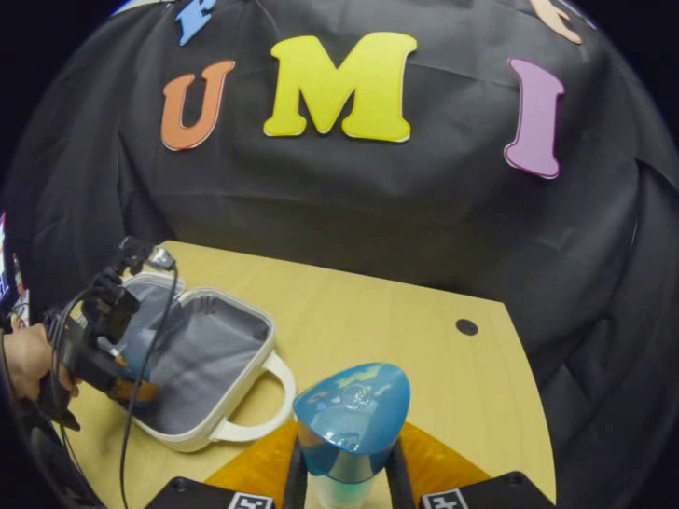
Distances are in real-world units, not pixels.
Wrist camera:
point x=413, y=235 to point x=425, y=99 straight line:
37 cm.
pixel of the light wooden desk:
x=390, y=321
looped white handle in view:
Yes.
